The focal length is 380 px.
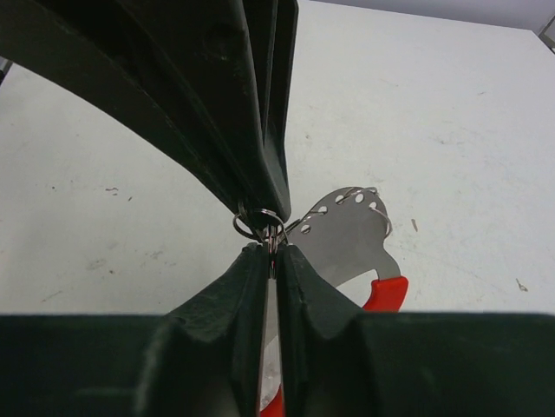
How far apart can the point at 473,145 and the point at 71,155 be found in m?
0.379

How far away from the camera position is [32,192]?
0.263m

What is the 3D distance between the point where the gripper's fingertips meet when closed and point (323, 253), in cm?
2.7

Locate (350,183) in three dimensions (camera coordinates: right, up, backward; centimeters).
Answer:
(6.4, 2.1, -32.7)

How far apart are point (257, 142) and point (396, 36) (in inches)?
19.42

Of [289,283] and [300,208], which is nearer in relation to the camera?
[289,283]

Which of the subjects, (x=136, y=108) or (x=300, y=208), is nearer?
(x=136, y=108)

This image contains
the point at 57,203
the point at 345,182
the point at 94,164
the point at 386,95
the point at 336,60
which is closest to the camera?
the point at 57,203

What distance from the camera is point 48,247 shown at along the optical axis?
0.790 feet

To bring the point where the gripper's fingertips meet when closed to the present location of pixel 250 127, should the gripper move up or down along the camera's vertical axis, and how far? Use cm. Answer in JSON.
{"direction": "up", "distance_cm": 3.9}

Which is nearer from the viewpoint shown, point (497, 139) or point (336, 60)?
point (497, 139)

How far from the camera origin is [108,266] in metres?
0.241

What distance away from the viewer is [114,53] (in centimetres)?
7.6

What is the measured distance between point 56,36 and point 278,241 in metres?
0.096

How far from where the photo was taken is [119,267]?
0.792 ft

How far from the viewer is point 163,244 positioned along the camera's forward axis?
0.257m

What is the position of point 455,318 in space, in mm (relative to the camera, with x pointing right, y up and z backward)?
(16, -10, -34)

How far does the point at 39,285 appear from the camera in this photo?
22.5 cm

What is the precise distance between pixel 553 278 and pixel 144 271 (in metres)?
0.314

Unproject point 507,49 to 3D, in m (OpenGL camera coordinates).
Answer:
(0.341, 0.234, -0.549)

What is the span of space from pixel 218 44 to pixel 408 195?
0.284 m

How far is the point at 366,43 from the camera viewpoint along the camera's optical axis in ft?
1.590

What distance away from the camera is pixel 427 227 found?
12.17 inches

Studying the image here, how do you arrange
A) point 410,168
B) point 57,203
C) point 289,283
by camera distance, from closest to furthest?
1. point 289,283
2. point 57,203
3. point 410,168

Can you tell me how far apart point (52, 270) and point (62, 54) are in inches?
7.79

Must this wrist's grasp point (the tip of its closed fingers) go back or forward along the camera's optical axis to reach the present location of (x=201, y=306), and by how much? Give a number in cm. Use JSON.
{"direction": "back", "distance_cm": 6.5}

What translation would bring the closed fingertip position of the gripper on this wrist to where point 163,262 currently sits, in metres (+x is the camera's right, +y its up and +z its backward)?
(-0.073, -0.018, -0.099)
